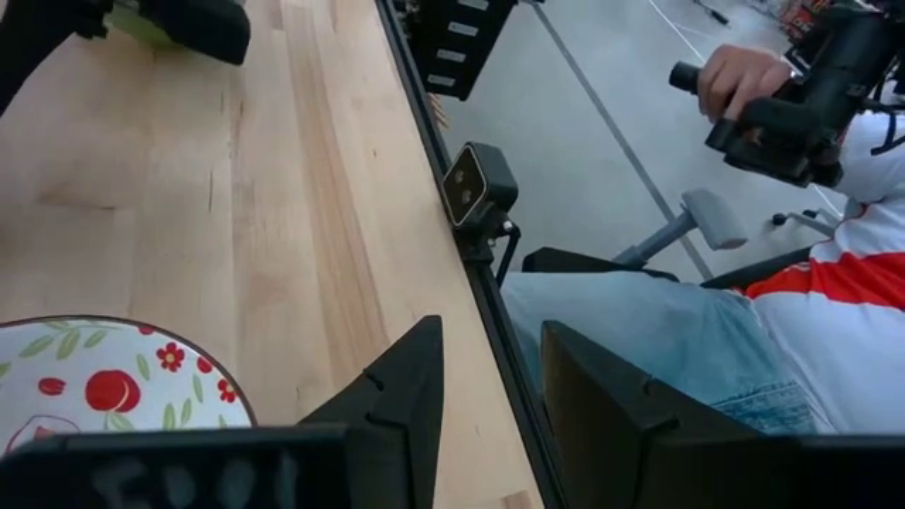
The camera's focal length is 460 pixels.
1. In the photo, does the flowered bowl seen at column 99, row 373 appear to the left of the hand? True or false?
true
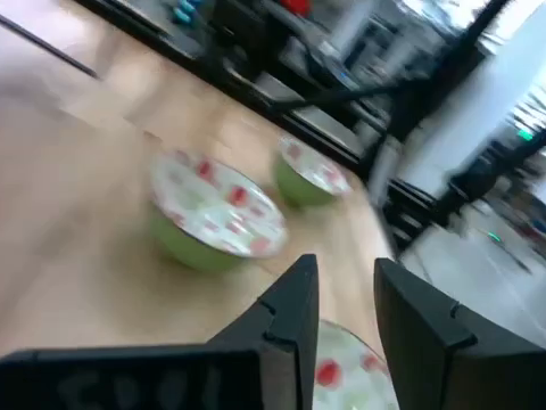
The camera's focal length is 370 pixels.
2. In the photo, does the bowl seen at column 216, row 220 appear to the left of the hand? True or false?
true
